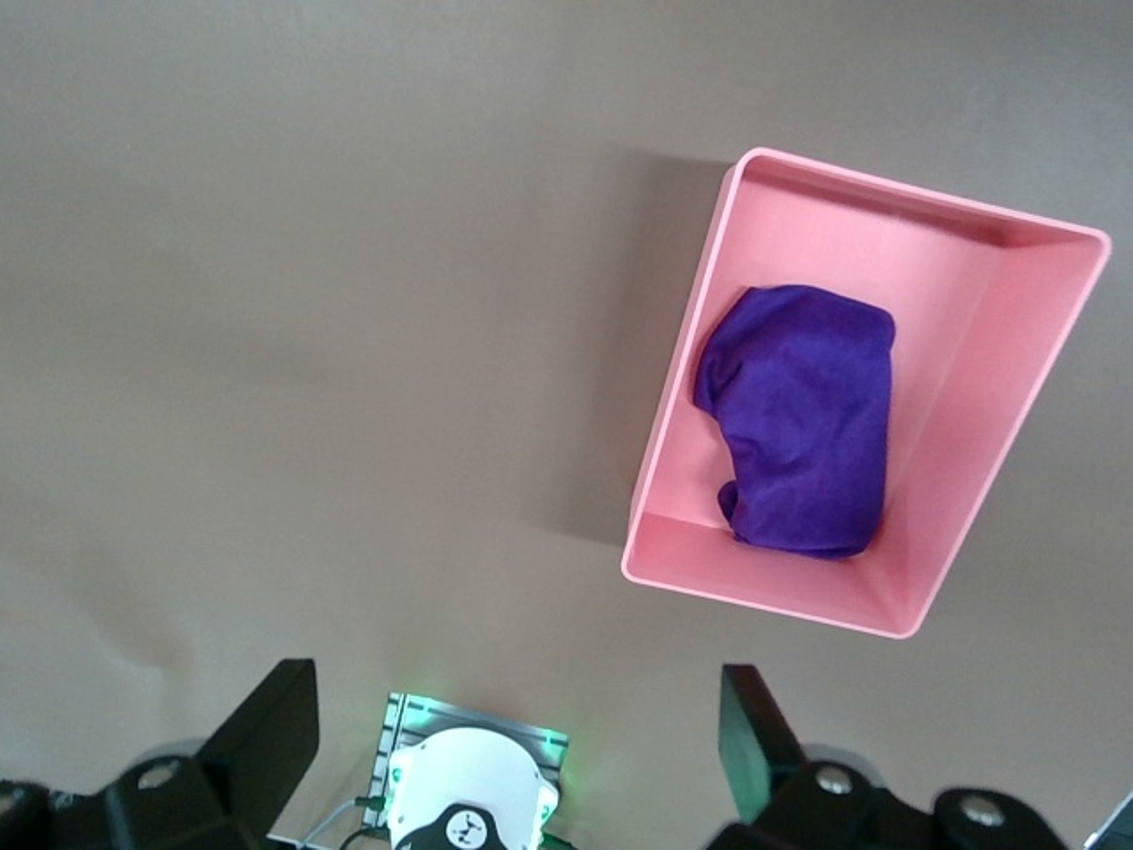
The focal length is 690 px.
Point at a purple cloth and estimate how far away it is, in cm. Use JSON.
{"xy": [792, 376], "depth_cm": 53.4}
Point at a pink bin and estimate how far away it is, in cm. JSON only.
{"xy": [985, 284], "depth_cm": 52.8}
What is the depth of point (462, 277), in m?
0.548
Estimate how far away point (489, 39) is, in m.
0.485
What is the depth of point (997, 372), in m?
0.493
